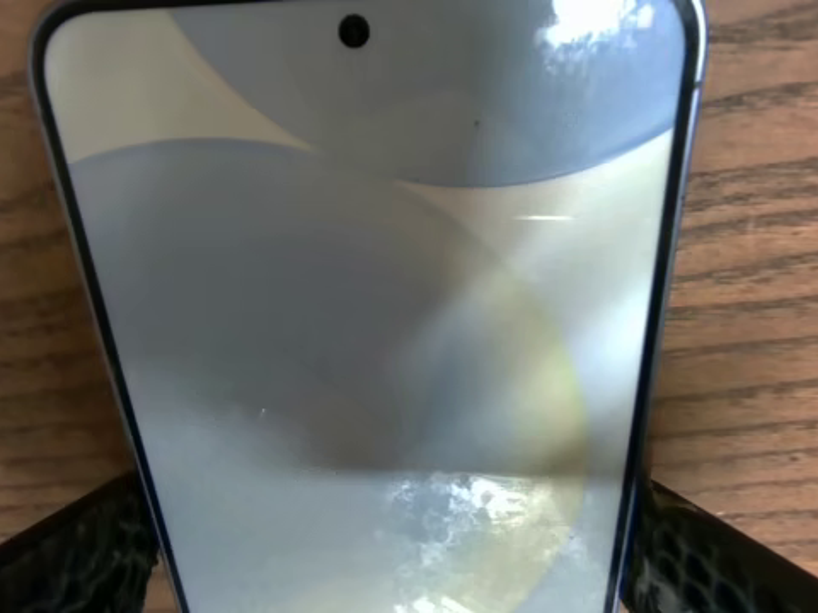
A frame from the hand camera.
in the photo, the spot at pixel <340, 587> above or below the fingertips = below
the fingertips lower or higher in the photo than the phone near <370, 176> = lower
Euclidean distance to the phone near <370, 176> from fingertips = 5.8 centimeters
